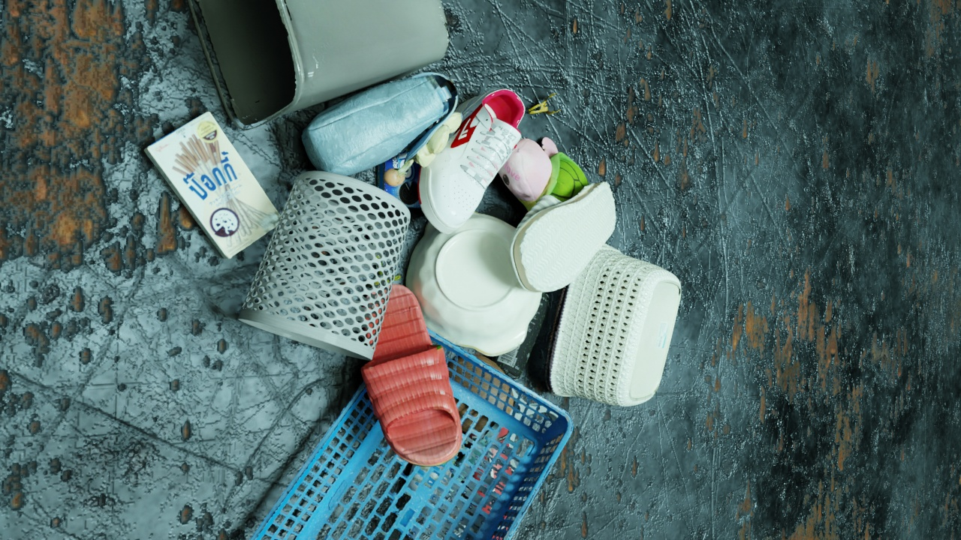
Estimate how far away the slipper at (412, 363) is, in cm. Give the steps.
Edges: (392, 287), (447, 461)
Physical size across the view ~ 22.4 cm
Size in the image = sqrt((447 - 392)**2 + (461 - 287)**2) = 182 px
Focal length ~ 690 px
Depth = focal length * physical size / size in the image = 690 * 22.4 / 182 = 84.9 cm
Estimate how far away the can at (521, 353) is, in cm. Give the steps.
Edges: (551, 293), (497, 365)
Physical size across the view ~ 13.3 cm
Size in the image = sqrt((551 - 497)**2 + (365 - 293)**2) = 90 px
Depth = focal length * physical size / size in the image = 690 * 13.3 / 90 = 102.0 cm
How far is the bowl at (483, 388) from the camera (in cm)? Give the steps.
Edges: (463, 352), (463, 433)
Physical size across the view ~ 11.3 cm
Size in the image = 433 - 352 = 81 px
Depth = focal length * physical size / size in the image = 690 * 11.3 / 81 = 96.3 cm
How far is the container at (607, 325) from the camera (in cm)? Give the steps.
Edges: (633, 258), (596, 401)
Physical size across the view ~ 22.6 cm
Size in the image = sqrt((633 - 596)**2 + (401 - 258)**2) = 148 px
Depth = focal length * physical size / size in the image = 690 * 22.6 / 148 = 105.4 cm
